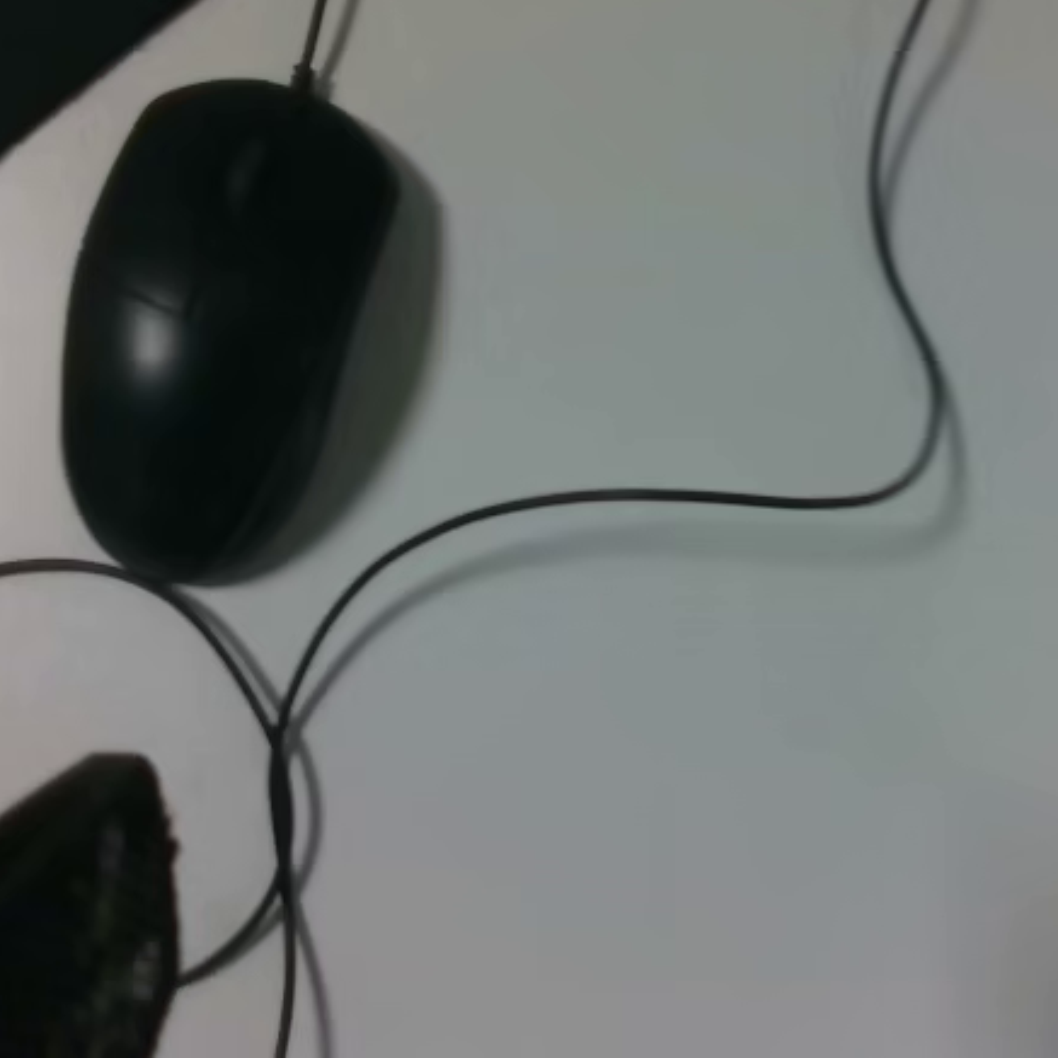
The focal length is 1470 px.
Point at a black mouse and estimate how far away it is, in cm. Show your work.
Location: (248, 199)
Endpoints: (132, 568), (282, 87)
Apparent size = √((282 - 132)² + (568 - 87)²) = 504 px
Actual size ≈ 11.1 cm
Distance = focal length × actual size / apparent size = 1470 × 11.1 / 504 = 32.4 cm
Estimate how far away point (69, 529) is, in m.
0.342
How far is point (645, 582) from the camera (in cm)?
34.8
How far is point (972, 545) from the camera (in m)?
0.354
